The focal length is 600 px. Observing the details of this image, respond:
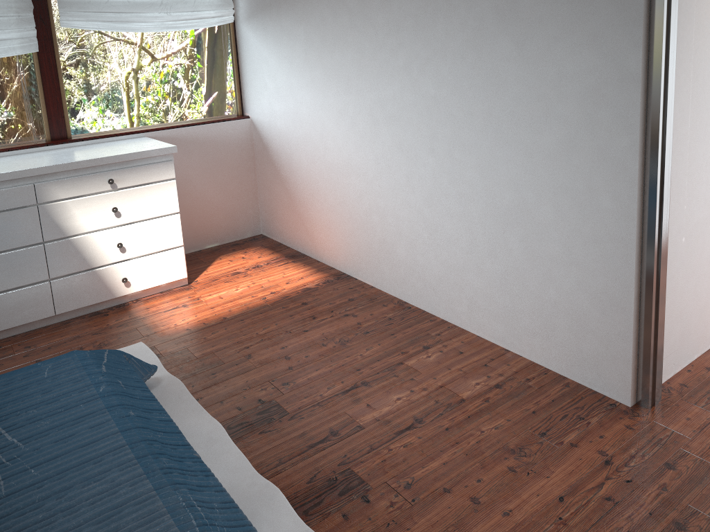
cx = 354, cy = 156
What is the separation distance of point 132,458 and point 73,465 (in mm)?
163

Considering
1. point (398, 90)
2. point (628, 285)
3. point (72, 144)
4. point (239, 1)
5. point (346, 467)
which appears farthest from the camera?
point (239, 1)

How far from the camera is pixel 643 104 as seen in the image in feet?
6.90

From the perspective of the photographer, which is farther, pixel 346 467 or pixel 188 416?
pixel 188 416

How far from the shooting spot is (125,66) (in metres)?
4.05

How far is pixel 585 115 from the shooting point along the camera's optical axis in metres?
2.27

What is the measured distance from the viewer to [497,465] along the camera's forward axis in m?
2.05

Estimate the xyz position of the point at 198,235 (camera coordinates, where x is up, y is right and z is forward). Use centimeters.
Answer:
(-57, -113, 438)

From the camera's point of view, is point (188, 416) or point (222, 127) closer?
point (188, 416)

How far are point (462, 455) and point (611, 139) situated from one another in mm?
1241

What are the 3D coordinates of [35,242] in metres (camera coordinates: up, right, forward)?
(-0.45, -1.69, 3.20)

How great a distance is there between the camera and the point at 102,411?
1.97 meters

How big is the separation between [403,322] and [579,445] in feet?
3.73

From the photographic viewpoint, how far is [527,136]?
2.50 meters

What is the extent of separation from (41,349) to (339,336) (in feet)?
4.94

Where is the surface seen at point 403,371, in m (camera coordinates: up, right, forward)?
(-0.94, 0.21, 2.65)

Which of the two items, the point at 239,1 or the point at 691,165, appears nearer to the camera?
the point at 691,165

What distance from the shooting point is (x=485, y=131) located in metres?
2.68

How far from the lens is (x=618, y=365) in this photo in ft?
7.63

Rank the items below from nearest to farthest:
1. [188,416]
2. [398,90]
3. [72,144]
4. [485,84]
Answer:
[188,416], [485,84], [398,90], [72,144]

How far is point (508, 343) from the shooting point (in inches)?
109

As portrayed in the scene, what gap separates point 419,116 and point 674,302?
4.51ft

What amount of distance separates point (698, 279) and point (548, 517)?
49.5 inches
